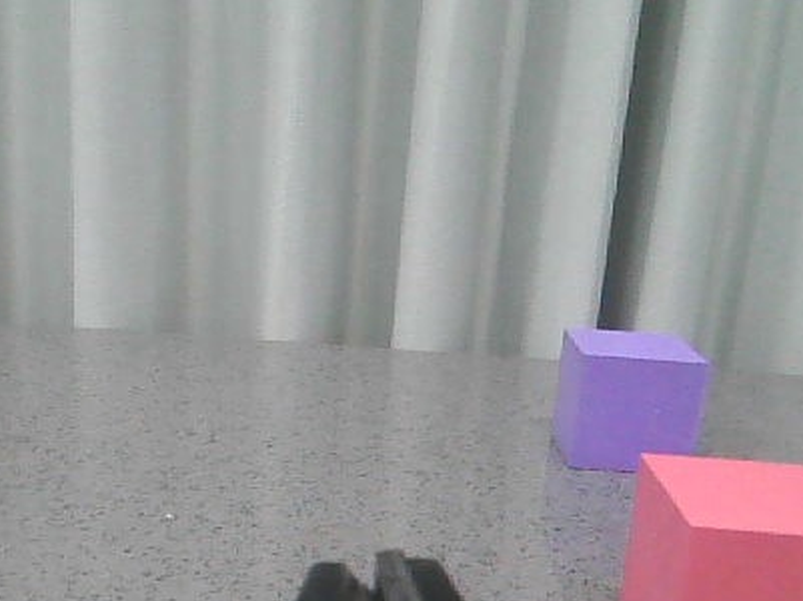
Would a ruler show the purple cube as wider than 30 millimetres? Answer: Yes.
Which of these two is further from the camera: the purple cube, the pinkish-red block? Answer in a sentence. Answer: Comparing the purple cube with the pinkish-red block, the object at greater depth is the purple cube.
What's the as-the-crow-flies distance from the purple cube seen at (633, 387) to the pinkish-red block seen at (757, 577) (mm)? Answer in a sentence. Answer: From the purple cube seen at (633, 387) to the pinkish-red block seen at (757, 577) it is 201 millimetres.
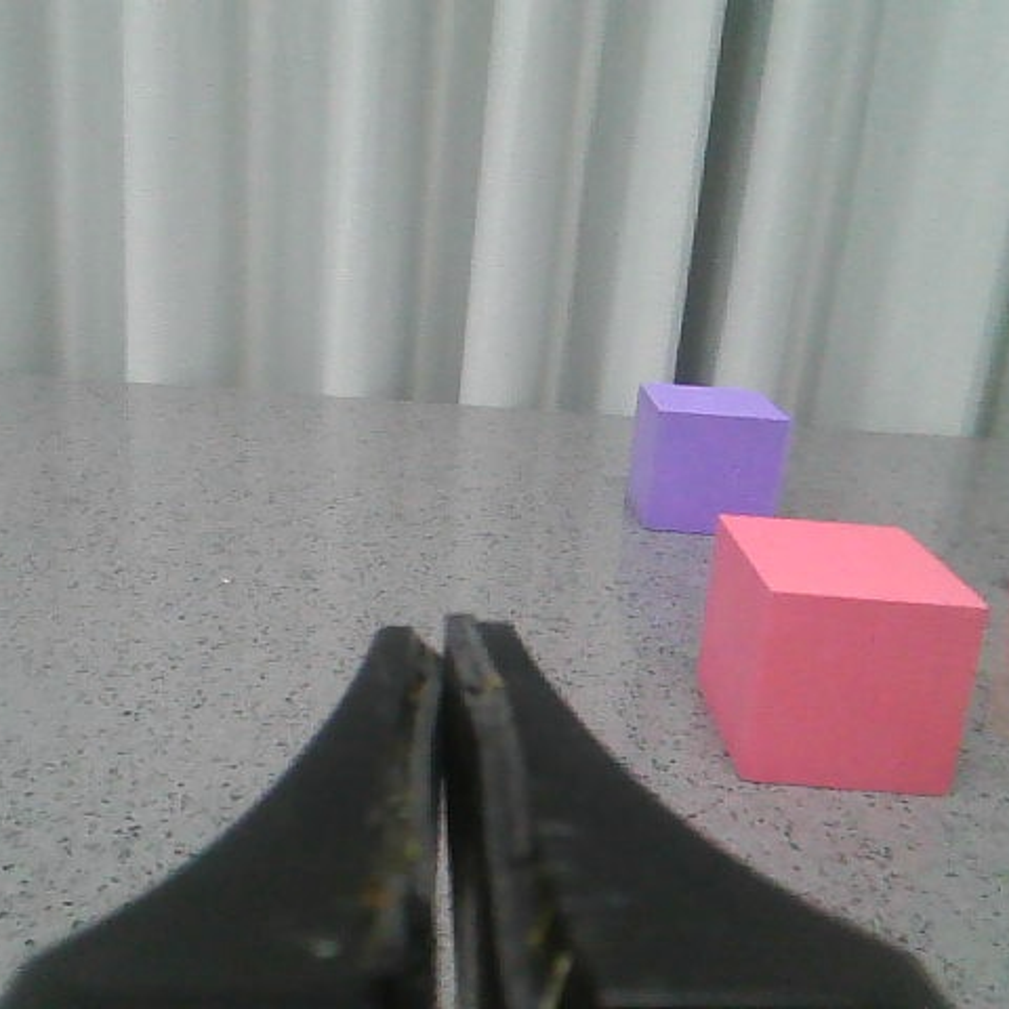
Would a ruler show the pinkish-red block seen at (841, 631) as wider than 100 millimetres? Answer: No.
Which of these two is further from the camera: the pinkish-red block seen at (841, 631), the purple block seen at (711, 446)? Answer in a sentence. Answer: Comparing the pinkish-red block seen at (841, 631) with the purple block seen at (711, 446), the object at greater depth is the purple block.
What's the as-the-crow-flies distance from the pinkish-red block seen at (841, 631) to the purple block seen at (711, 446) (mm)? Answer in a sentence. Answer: From the pinkish-red block seen at (841, 631) to the purple block seen at (711, 446) it is 201 millimetres.
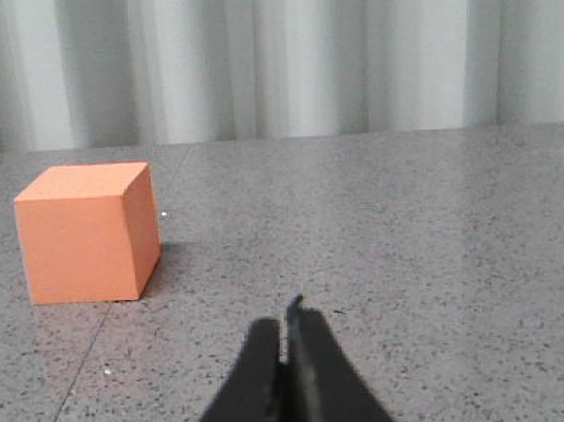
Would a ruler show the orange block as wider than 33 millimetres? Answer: Yes.
